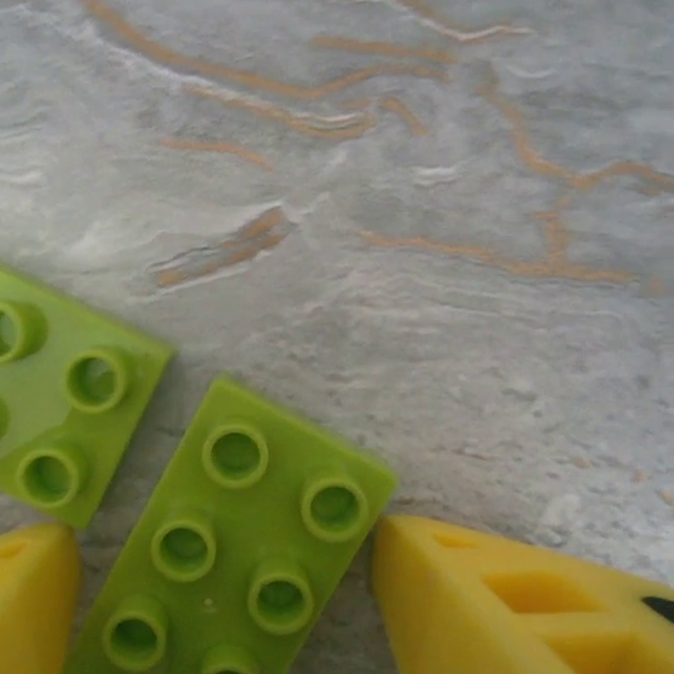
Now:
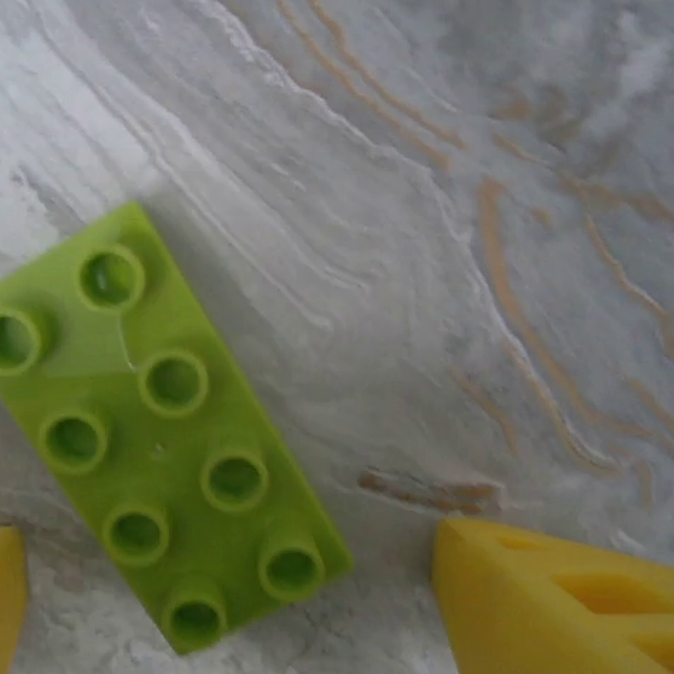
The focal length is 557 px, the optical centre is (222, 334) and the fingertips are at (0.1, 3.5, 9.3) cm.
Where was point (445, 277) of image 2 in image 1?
[98, 72]
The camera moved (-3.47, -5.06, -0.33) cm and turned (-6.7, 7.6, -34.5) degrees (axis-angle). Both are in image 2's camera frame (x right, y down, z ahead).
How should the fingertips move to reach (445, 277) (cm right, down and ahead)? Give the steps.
Same point in image 1: (98, 72)
Lens distortion: small
Without the rotation = (98, 72) rotated by (6.7, -7.6, 34.5) degrees = (220, -65)
Shift in y = -65 - 277 = -342 px
Pixels from centre = -65 - 334 = -399 px
Depth = (focal length * move down - pixels from centre * move ahead) / shift = (557 * (-5.06) - (-399) * (-0.33)) / (-342) = (-2818.42 - 131.67) / (-342) = -2950.09 / (-342) = 8.6 cm
Right of the camera = (x - centre x) * depth / focal length = (445 - 222) * 8.6 / 557 = 3.4 cm
Down from the camera = (y - centre y) * depth / focal length = (277 - 334) * 8.6 / 557 = -0.9 cm
Offset = (right, down, depth) - fingertips = (3.4, -0.9, 8.6) - (0.1, 3.5, 9.3) = (3.3, -4.4, -0.7) cm
Is that point where the fingertips would close? no
